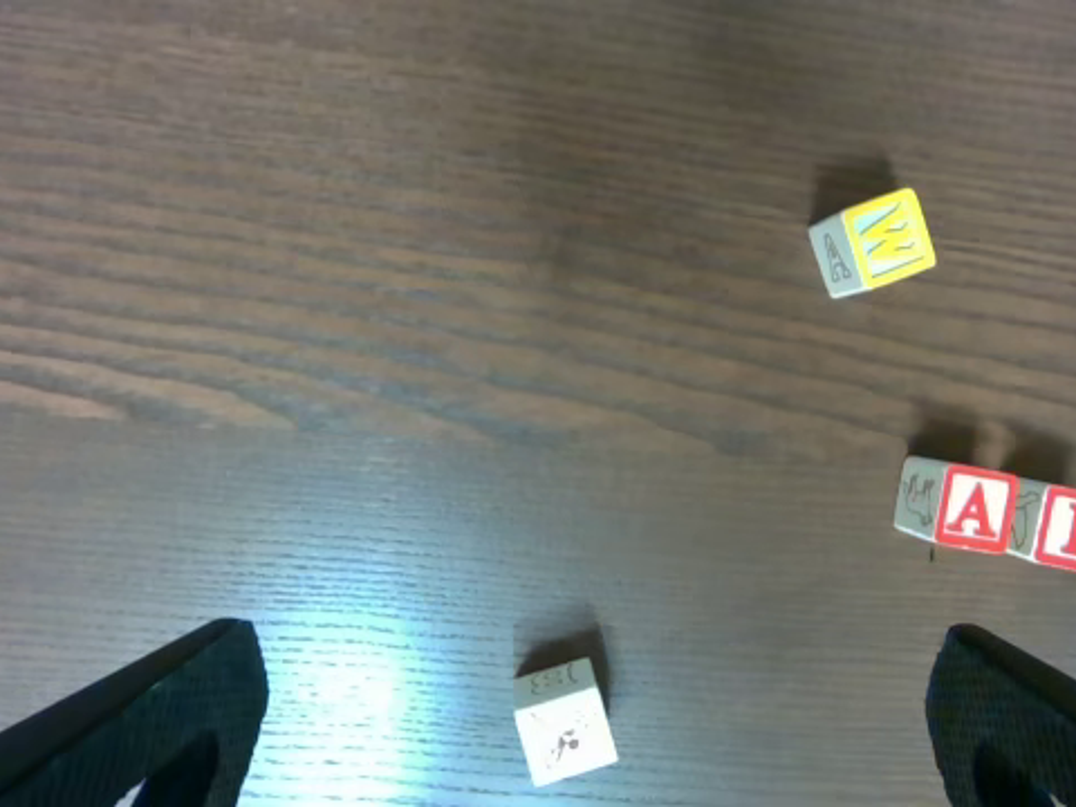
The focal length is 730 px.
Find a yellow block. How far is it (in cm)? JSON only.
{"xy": [886, 232], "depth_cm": 26.0}
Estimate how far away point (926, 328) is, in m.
0.294
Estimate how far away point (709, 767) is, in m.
0.291
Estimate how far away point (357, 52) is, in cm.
26.8
